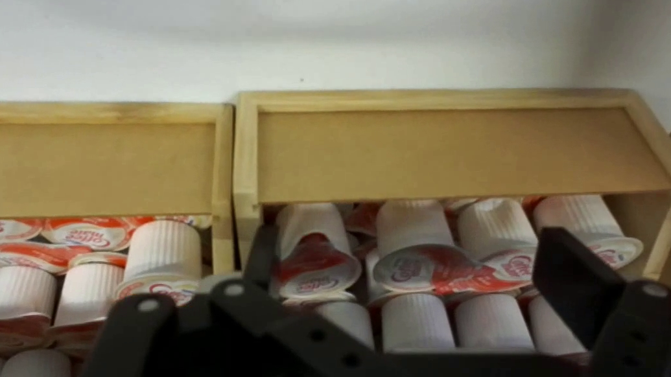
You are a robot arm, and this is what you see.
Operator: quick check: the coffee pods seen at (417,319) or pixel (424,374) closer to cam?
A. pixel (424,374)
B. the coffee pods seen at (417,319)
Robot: A
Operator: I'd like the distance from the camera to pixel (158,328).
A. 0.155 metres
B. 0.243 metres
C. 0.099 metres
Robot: C
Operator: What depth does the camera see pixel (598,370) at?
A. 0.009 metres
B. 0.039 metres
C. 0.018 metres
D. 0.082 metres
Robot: D
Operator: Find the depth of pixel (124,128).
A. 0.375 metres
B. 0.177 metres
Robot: B
